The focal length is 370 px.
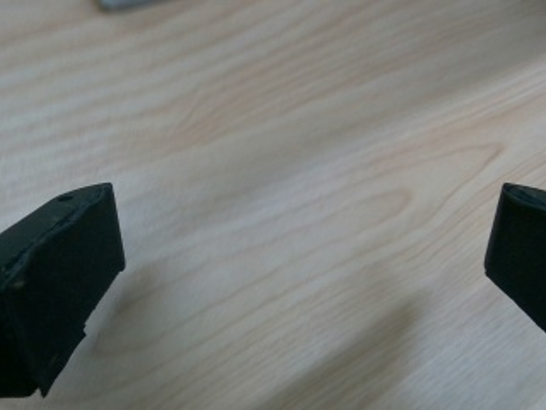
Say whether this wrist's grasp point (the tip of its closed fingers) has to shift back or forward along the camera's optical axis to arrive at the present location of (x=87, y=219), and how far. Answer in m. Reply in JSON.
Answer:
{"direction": "back", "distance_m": 0.035}

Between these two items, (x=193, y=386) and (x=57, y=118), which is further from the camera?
(x=57, y=118)

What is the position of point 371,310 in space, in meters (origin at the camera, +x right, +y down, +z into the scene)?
(0.031, 0.033, 0.117)

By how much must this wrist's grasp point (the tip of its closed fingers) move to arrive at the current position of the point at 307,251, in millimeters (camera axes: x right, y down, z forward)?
(0, 13, 9)

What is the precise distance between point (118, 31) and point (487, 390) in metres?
0.18

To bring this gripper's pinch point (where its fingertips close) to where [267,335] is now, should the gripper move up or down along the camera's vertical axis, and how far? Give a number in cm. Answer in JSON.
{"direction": "down", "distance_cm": 3.7}

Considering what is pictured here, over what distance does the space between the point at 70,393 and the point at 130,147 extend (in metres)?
0.07

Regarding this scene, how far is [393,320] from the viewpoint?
0.382 feet

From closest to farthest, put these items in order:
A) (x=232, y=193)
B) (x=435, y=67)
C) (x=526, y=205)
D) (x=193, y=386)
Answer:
(x=526, y=205) → (x=193, y=386) → (x=232, y=193) → (x=435, y=67)

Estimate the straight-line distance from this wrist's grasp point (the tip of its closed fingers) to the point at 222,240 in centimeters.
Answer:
3.0

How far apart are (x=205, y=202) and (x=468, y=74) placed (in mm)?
134

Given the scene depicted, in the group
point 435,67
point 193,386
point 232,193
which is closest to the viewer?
point 193,386

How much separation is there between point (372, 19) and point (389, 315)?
13.6 cm

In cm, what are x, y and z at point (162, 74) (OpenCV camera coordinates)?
(-4.2, -5.0, 14.2)

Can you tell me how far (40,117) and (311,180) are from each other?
3.77 inches

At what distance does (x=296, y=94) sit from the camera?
0.15 metres

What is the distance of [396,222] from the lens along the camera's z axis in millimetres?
129

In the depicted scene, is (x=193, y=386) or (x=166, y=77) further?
(x=166, y=77)

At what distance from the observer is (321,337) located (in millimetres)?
112

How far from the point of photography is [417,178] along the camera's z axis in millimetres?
137

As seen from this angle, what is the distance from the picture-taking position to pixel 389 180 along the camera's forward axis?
0.14 meters

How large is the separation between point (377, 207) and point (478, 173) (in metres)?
0.05

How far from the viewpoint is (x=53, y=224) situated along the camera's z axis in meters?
0.07

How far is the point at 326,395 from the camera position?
0.11m

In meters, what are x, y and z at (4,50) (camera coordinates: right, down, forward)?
(-0.099, -0.057, 0.137)

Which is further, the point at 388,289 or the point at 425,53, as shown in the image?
the point at 425,53

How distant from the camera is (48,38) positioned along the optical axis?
0.14 m
